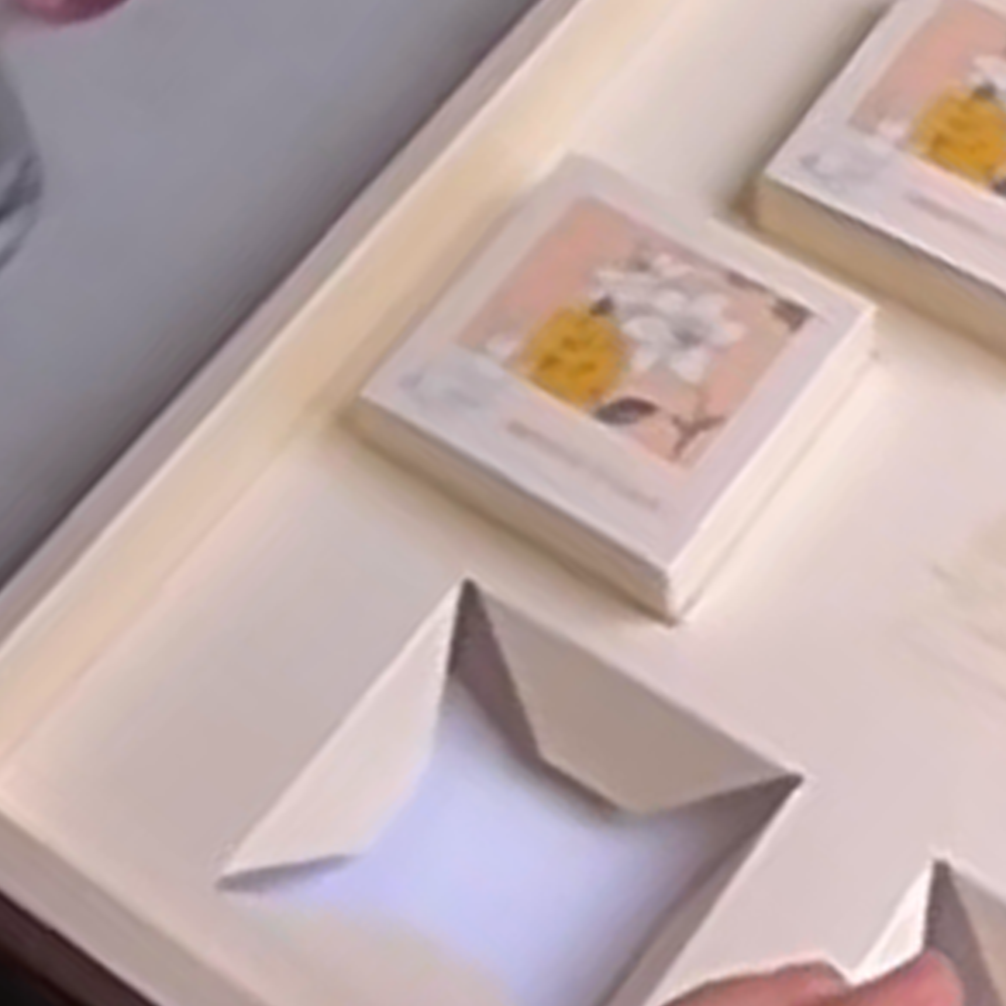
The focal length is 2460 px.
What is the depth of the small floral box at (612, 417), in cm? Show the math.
Opposite edges: (463, 269), (784, 477)
Physical size ≈ 8.6 cm
Size in pixels = sqrt((784 - 463)^2 + (477 - 269)^2) = 382 px
Distance from the camera = focal length * physical size / size in pixels = 2460 * 8.6 / 382 = 55.4 cm
